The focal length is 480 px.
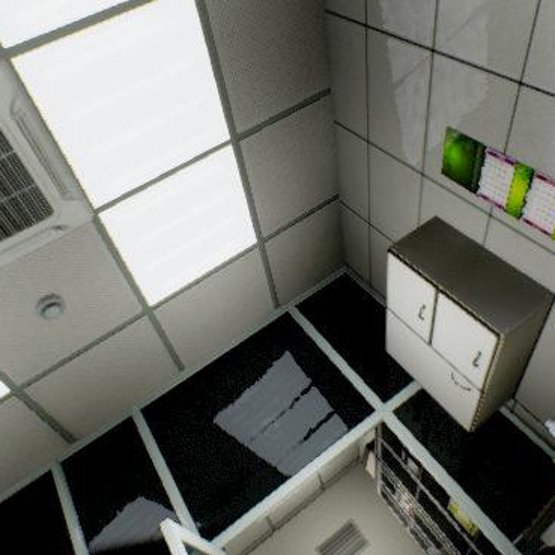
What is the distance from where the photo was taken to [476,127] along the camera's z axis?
2.40m

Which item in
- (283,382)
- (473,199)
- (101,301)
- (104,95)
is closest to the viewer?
(104,95)

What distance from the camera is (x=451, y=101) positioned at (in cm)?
243

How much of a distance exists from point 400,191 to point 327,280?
157cm

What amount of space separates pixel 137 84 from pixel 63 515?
10.4 ft

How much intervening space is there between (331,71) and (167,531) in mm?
2893

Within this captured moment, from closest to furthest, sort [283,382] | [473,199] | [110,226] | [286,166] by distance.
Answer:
[473,199]
[110,226]
[286,166]
[283,382]

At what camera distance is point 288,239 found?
4.00m

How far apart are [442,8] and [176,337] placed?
9.71 ft

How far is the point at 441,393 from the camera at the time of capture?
137 inches

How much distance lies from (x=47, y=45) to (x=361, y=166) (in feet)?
7.27

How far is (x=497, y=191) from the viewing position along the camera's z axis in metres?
2.53

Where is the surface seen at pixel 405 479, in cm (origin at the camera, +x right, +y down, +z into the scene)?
(120, 187, 494)

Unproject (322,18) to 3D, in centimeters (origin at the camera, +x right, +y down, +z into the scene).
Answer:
(28, -162, 284)

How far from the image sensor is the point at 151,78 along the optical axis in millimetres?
2460

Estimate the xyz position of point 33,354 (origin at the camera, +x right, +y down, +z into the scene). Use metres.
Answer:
(-1.61, 0.49, 3.19)

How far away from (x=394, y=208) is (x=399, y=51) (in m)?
1.19

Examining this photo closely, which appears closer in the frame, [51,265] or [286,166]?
[51,265]

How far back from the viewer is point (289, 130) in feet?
10.7

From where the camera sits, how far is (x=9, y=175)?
7.51 feet

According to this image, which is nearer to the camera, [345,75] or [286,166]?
[345,75]

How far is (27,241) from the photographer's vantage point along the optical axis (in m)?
2.57

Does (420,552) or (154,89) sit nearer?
(154,89)
